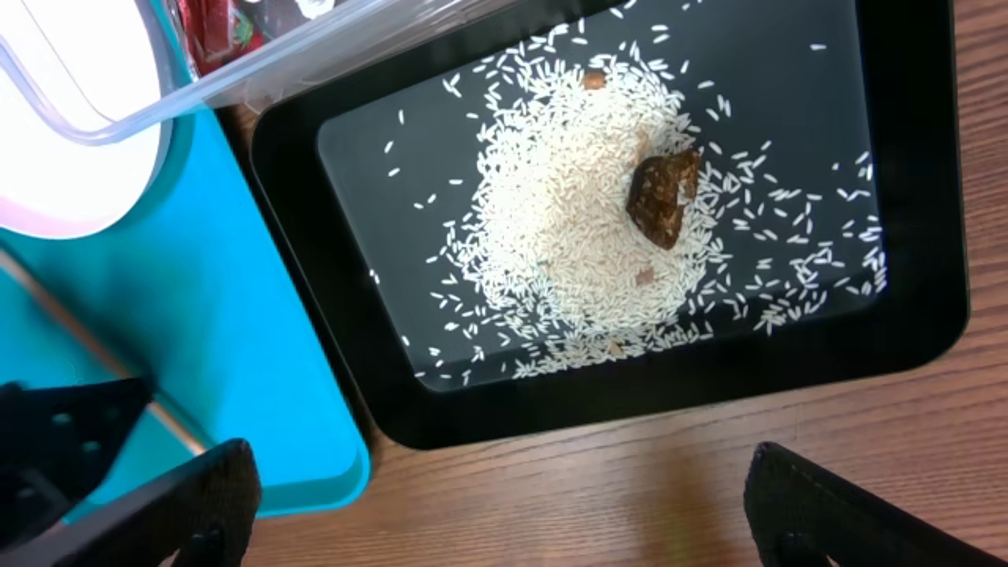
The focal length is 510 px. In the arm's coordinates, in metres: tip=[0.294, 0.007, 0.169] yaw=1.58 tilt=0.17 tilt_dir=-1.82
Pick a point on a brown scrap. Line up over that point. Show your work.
Brown scrap: at (665, 194)
Where the gripper would land: (559, 222)
Error right in the picture ≈ 0.045 m
Error up in the picture ≈ 0.021 m
Picture right, in the arm's axes = (cos(yaw), sin(yaw)) = (cos(1.58), sin(1.58)) = (-0.009, 1.000)
Picture up, in the arm's axes = (-sin(yaw), cos(yaw)) = (-1.000, -0.009)
Move = error right × picture right + error up × picture up = 0.045 × (-0.009, 1.000) + 0.021 × (-1.000, -0.009) = (-0.021, 0.045) m
New position = tip + move = (0.294, 0.007) + (-0.021, 0.045) = (0.273, 0.052) m
Distance to move = √((-0.021)² + 0.045²) = 0.050 m
Lined up already (within 0.02 m)? 0.050 ≥ 0.02, so no
